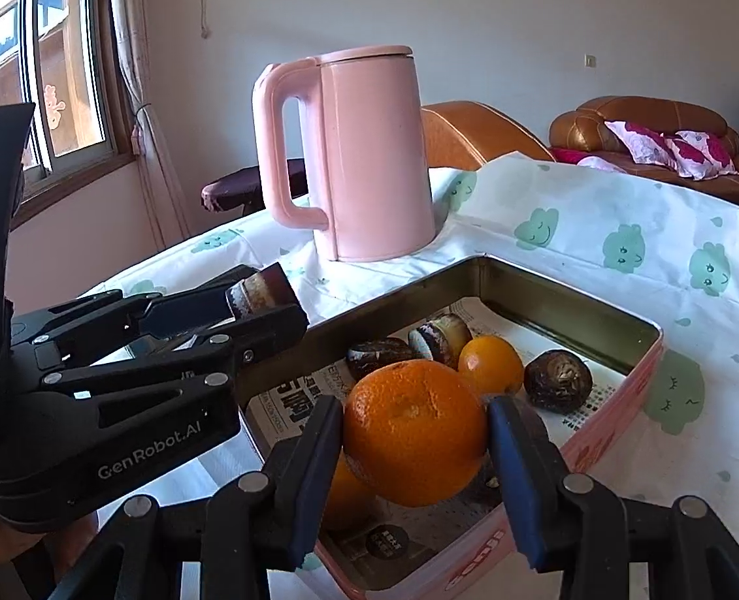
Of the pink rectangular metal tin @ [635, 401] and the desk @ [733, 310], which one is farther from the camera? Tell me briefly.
Looks like the desk.

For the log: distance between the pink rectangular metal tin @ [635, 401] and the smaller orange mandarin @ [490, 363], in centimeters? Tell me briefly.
They're about 8.2 centimeters apart.

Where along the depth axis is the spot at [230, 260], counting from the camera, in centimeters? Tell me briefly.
About 42.8 centimeters from the camera.

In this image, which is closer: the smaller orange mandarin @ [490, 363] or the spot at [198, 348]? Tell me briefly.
The spot at [198, 348] is the nearer one.

